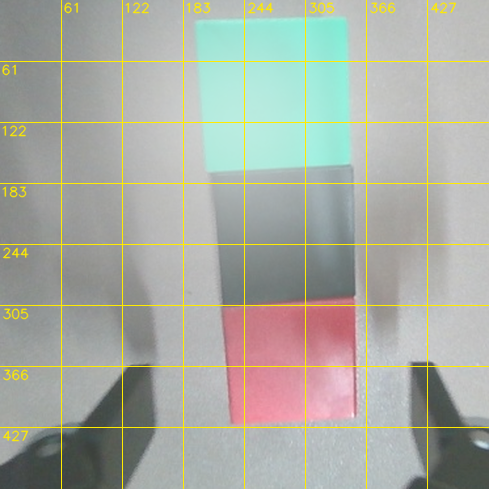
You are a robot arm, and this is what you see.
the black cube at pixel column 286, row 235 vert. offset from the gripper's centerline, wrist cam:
Up 0.055 meters.
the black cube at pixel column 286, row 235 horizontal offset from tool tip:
Right 0.004 meters.
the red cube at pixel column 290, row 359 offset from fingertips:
Right 0.004 meters, then up 0.022 meters, then back 0.034 meters.
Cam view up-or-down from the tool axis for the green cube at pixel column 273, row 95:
Up.
